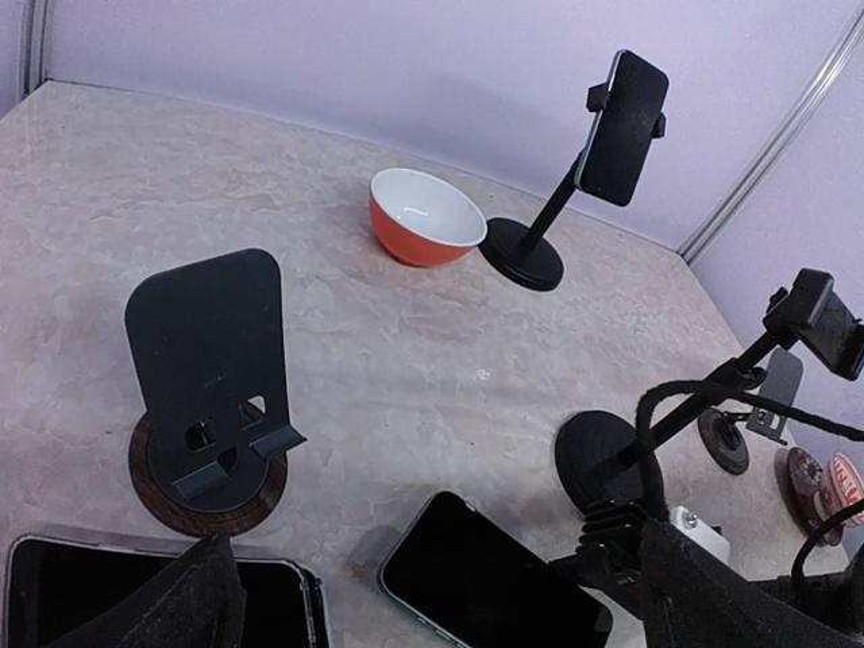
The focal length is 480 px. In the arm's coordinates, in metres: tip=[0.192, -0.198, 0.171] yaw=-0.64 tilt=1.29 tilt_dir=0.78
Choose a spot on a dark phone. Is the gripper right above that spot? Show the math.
Dark phone: pixel (64, 586)
Going straight down, the gripper lands at: (305, 635)
Error right in the image ≈ -0.117 m
Error up in the image ≈ -0.007 m (measured parallel to the ground, though from here the point appears above the landing spot)
Image right, in the arm's axes = (cos(yaw), sin(yaw)) = (cos(-0.64), sin(-0.64)) = (0.802, -0.597)
Image up, in the arm's axes = (-sin(yaw), cos(yaw)) = (0.597, 0.802)
Move = error right × image right + error up × image up = -0.117 × (0.802, -0.597) + (-0.007) × (0.597, 0.802) = (-0.098, 0.064) m
New position = tip + move = (0.192, -0.198) + (-0.098, 0.064) = (0.094, -0.134) m
Length of the move = √((-0.098)² + 0.064²) = 0.117 m
Lined up (within 0.02 m)? 0.117 ≥ 0.02, so no
